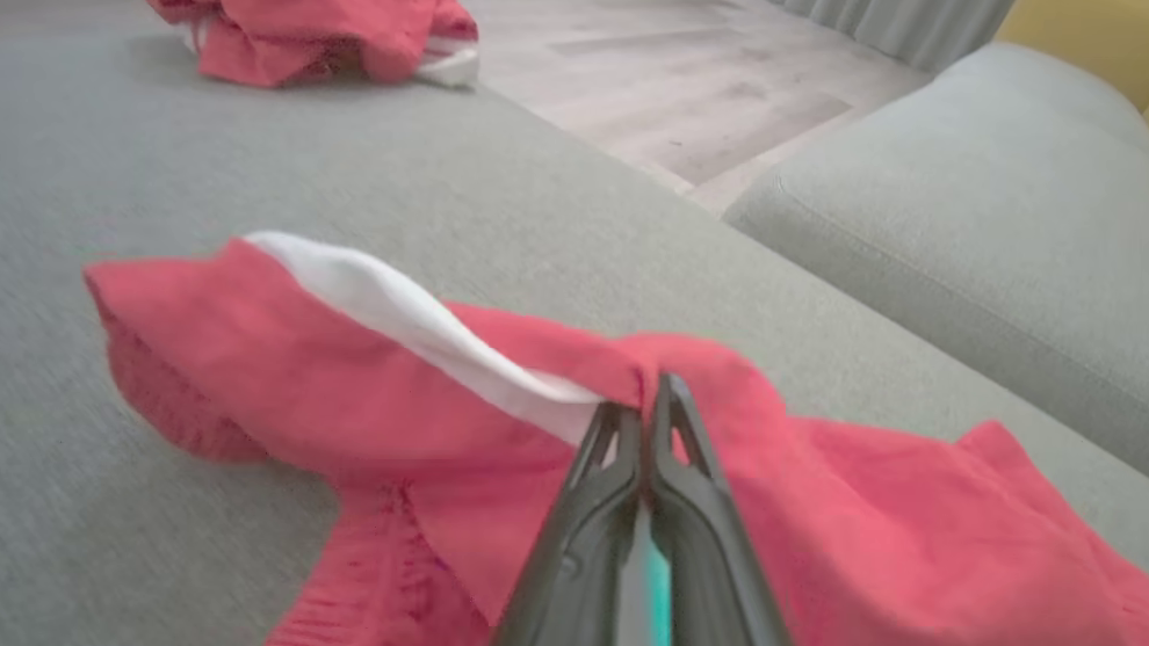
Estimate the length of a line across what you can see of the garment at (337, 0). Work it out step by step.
Physical size: about 18.7 cm
Opposite edges: (147, 0), (456, 0)
Size in the image = 456 - 147 = 309 px
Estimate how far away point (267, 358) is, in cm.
11.9
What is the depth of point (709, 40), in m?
2.278
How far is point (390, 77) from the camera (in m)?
0.377
